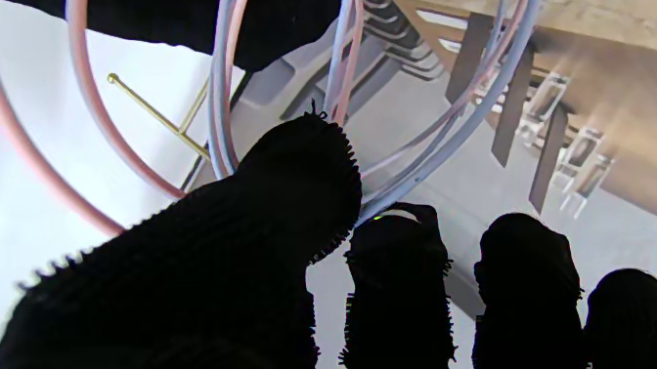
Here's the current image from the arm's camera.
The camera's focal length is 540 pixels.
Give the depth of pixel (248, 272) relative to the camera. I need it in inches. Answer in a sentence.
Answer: Pixel (248, 272) sits 2.7 inches from the camera.
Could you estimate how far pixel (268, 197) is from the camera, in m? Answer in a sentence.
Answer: Along the camera's viewing axis, pixel (268, 197) is 0.077 metres out.
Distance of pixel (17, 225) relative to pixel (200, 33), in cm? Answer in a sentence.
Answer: Pixel (200, 33) and pixel (17, 225) are 157.5 centimetres apart.
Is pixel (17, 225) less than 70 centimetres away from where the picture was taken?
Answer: No
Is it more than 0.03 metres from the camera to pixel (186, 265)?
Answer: Yes
